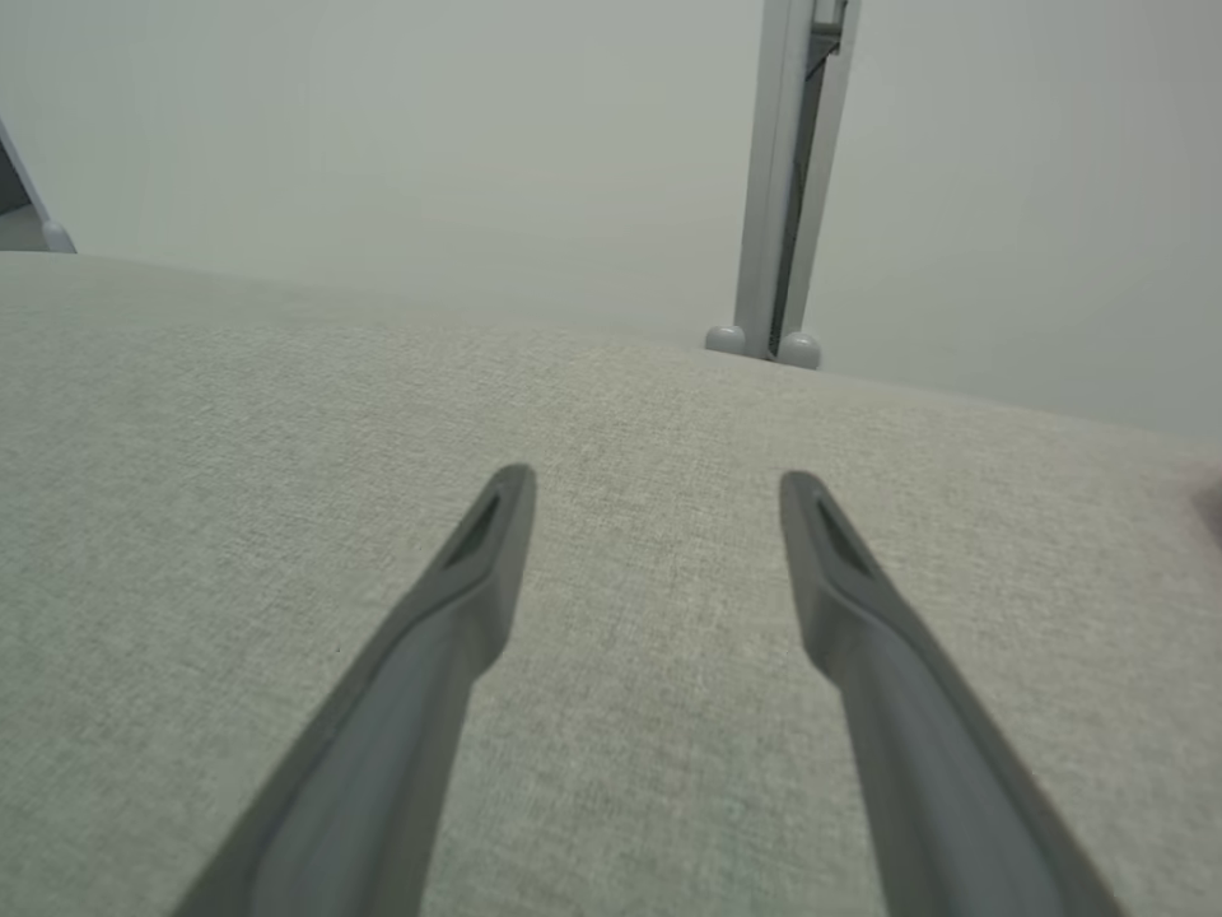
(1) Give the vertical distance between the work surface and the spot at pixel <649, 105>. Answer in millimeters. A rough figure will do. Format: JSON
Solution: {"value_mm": 66}
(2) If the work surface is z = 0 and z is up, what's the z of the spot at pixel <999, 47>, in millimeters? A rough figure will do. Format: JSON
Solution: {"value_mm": 123}
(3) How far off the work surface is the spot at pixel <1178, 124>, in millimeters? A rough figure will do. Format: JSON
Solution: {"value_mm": 89}
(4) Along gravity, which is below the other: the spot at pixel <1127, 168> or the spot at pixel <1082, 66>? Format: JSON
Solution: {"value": "spot at pixel <1127, 168>"}
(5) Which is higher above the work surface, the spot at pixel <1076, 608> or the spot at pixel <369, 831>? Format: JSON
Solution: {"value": "spot at pixel <369, 831>"}
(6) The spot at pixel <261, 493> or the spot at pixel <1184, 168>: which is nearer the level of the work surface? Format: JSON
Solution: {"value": "spot at pixel <261, 493>"}
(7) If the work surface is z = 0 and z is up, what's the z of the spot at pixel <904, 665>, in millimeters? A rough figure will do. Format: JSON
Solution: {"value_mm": 75}
